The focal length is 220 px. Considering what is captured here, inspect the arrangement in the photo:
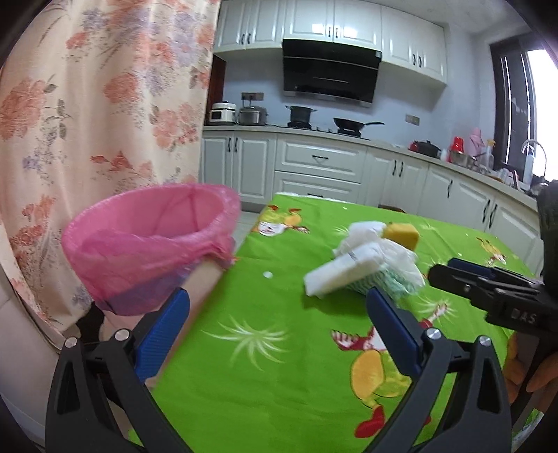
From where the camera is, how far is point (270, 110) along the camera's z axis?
205.2cm

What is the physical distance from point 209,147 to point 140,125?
159.9 centimetres

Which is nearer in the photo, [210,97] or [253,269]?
[253,269]

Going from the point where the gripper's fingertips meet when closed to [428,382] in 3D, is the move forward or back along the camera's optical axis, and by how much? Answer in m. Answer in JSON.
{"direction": "back", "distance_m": 0.090}

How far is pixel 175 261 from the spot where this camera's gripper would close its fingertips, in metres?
0.09

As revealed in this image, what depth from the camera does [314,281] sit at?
0.744 feet

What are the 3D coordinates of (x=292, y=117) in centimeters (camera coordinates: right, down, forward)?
(13.6, -102.1, 177.4)

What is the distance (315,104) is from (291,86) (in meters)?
0.32

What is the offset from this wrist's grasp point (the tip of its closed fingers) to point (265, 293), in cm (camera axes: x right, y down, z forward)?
(-1.4, 3.9, 11.0)

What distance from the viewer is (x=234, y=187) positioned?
1931 millimetres

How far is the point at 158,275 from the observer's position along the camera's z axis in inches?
6.24

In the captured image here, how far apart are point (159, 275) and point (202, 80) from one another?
2.166 feet

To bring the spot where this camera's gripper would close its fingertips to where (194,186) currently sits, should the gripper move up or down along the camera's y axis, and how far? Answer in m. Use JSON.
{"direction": "up", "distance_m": 0.107}

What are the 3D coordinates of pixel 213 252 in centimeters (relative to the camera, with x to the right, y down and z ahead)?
(-6.1, 2.2, 19.9)

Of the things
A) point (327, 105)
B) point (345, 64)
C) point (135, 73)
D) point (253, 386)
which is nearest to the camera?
point (253, 386)

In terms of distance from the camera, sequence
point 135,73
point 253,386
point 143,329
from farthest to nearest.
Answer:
point 135,73 > point 253,386 > point 143,329

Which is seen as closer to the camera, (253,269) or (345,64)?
(253,269)

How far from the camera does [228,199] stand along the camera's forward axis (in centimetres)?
27.0

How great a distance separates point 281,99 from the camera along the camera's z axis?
1.98 m

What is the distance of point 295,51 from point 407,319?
2185 mm

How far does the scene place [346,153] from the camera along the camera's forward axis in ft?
5.24

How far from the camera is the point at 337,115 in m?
1.93

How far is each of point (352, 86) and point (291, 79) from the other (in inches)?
23.74

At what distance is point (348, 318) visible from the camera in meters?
0.21

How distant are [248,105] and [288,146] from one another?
35.07 inches

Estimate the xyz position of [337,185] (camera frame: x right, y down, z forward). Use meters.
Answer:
(0.495, -0.366, 1.719)

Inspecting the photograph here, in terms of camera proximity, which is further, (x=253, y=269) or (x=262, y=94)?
(x=262, y=94)
